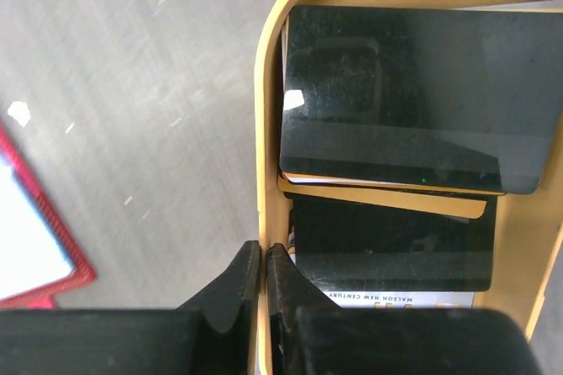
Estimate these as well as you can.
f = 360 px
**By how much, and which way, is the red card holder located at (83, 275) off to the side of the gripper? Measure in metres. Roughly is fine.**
0.10 metres to the left

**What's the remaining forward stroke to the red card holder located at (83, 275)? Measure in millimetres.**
about 22 millimetres

